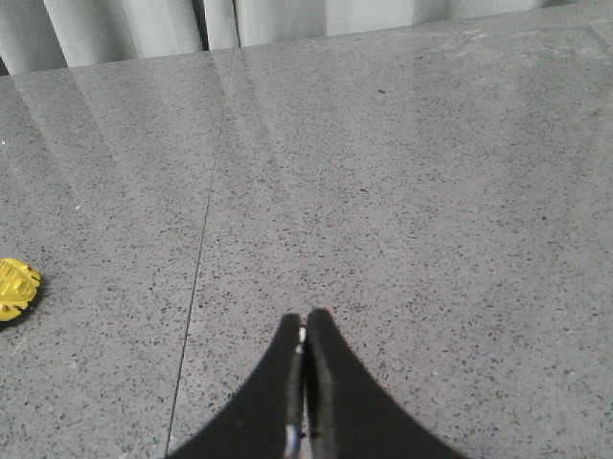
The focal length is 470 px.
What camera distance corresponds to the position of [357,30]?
677mm

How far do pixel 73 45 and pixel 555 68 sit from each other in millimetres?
598

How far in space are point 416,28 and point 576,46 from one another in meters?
0.195

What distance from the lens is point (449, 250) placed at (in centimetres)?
30.9

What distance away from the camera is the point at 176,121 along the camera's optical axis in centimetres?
49.5

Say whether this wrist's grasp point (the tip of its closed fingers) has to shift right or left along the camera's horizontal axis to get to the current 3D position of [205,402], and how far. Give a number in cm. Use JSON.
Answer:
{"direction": "left", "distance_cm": 5.3}

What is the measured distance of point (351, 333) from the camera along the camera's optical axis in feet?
0.876

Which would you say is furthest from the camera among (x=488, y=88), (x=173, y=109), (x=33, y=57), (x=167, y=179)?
(x=33, y=57)

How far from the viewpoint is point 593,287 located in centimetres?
27.4

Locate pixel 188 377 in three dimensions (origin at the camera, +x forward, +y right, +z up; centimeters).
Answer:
(25.6, -6.2, -8.6)

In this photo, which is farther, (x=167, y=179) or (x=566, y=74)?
(x=566, y=74)

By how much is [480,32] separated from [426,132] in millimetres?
256

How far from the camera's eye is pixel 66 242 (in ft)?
1.173

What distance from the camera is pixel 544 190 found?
346 mm

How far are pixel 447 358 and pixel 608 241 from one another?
14.1cm

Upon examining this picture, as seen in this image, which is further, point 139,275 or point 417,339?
point 139,275

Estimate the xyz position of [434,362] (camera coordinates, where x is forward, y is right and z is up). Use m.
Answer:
(0.247, 0.068, -0.075)

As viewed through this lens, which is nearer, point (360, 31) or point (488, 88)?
point (488, 88)

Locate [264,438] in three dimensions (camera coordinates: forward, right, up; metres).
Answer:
(0.065, -0.005, -0.030)

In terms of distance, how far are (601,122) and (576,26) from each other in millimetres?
244

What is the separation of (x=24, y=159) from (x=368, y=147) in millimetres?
333

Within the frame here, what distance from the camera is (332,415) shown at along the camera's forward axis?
0.071m

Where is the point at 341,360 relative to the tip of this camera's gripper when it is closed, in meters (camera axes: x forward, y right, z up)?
(-0.028, 0.004, 0.006)

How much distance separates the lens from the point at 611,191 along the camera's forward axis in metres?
0.338

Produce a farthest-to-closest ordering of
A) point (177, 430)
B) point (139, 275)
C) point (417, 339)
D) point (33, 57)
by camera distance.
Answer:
point (33, 57), point (139, 275), point (417, 339), point (177, 430)

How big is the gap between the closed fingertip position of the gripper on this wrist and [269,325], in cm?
16.5

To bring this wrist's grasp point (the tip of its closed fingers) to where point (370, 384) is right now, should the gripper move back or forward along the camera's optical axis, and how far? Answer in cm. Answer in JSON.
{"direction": "back", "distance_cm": 3.6}
